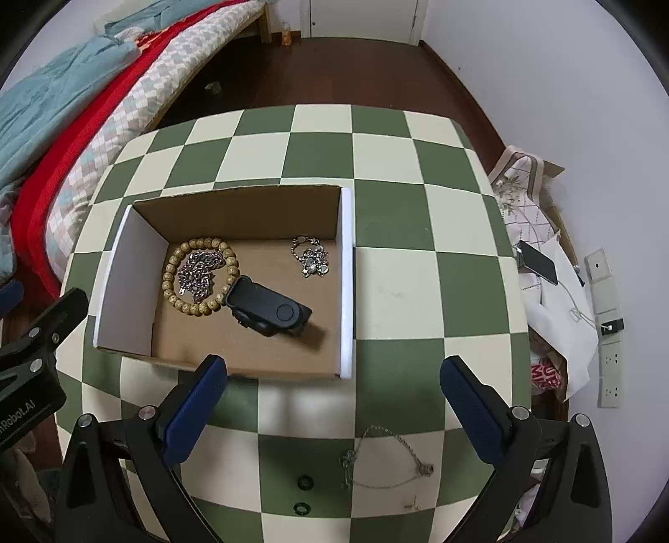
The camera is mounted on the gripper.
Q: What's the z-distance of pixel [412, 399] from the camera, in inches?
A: 7.3
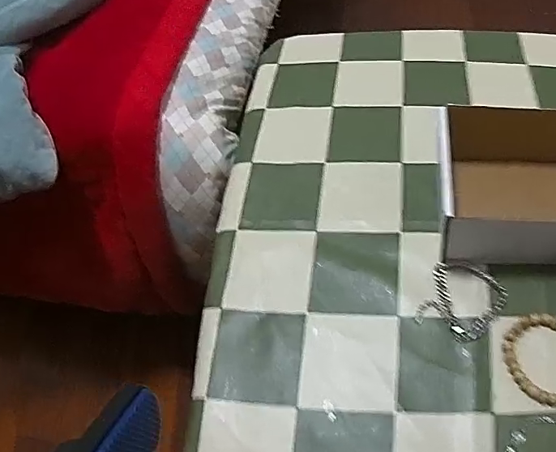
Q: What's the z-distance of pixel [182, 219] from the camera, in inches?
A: 22.3
